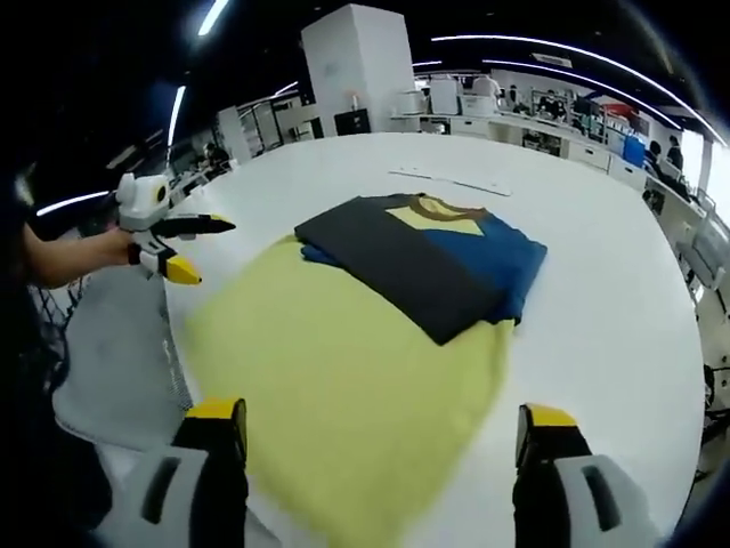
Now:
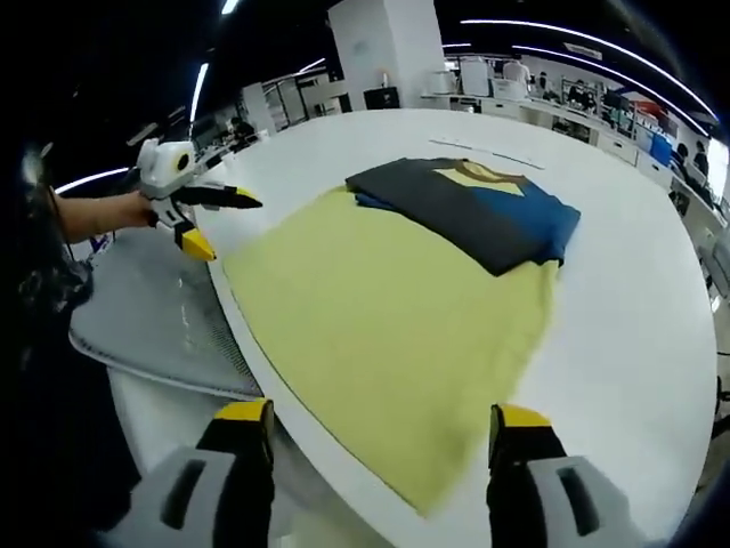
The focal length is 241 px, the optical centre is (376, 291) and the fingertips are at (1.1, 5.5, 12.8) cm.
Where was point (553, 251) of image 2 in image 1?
[510, 307]
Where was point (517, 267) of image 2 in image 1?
[466, 330]
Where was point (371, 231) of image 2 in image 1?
[315, 291]
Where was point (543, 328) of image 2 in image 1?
[492, 402]
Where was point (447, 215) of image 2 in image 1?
[393, 269]
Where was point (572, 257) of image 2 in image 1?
[534, 307]
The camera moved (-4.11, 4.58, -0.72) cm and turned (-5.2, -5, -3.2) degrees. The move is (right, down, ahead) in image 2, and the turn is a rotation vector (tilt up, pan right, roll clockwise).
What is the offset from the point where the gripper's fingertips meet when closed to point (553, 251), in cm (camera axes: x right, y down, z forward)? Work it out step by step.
Match in image 1: (510, 307)
Lens distortion: too large to triangulate
Depth ≈ 20.4 cm
Right of the camera ≈ 18.9 cm
Down from the camera ≈ -4.2 cm
From the fingertips = (right, down, depth) - fingertips = (18.9, -4.2, 20.4) - (1.1, 5.5, 12.8) = (17.8, -9.7, 7.6) cm
Between the fingers? no
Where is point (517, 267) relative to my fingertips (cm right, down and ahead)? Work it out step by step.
Match in image 1: (466, 330)
Lens distortion: too large to triangulate
Depth ≈ 20.9 cm
Right of the camera ≈ 13.9 cm
Down from the camera ≈ -2.4 cm
From the fingertips = (right, down, depth) - fingertips = (13.9, -2.4, 20.9) - (1.1, 5.5, 12.8) = (12.8, -7.9, 8.1) cm
Between the fingers? no
